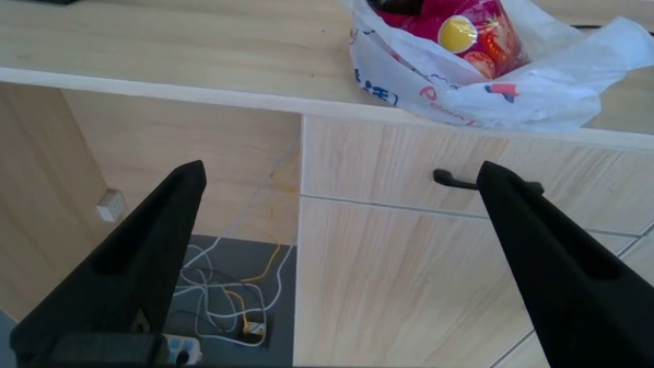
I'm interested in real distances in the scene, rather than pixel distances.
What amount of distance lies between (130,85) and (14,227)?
0.763 m

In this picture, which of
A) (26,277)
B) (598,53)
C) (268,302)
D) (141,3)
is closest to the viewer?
(598,53)

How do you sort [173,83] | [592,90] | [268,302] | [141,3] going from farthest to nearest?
[268,302] > [141,3] > [173,83] > [592,90]

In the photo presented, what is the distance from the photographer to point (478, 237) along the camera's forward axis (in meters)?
0.510

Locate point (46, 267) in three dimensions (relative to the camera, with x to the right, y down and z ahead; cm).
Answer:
(-78.8, 23.5, 97.8)

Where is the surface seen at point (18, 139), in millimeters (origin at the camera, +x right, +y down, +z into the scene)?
(-741, -107, 836)

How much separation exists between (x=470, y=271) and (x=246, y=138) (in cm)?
67.8

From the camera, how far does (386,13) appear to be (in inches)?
15.48

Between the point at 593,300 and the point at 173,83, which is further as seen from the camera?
the point at 173,83

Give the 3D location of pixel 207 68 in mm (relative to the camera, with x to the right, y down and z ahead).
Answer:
(-140, -135, 417)

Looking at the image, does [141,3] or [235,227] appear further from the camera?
[235,227]

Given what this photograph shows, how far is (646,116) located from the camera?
1.332ft

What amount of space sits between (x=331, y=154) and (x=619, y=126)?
31.1 cm

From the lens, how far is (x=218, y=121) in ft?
3.169

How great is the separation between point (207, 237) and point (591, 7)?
1253 mm

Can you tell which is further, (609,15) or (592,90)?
(609,15)

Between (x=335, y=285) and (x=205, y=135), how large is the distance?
606 millimetres

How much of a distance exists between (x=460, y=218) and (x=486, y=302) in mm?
235

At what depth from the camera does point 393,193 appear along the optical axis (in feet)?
1.524

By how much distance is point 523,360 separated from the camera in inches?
30.28

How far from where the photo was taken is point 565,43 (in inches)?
15.79

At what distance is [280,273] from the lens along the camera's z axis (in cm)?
122.9

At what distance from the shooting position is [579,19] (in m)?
0.659
